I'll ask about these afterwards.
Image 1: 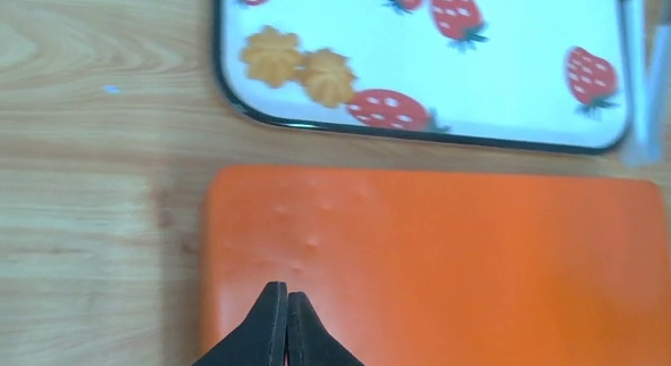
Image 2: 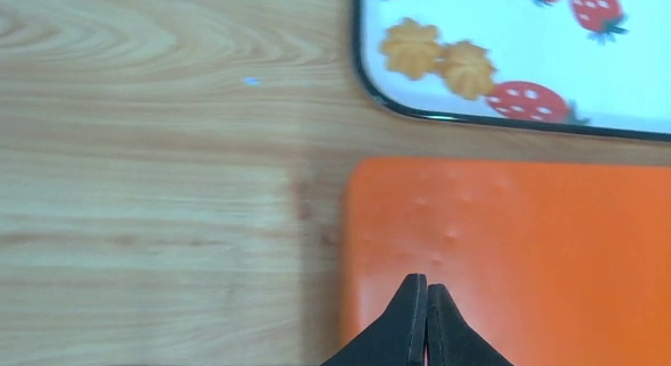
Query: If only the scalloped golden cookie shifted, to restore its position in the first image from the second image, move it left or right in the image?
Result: left
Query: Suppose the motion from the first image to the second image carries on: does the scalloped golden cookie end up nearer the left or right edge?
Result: right
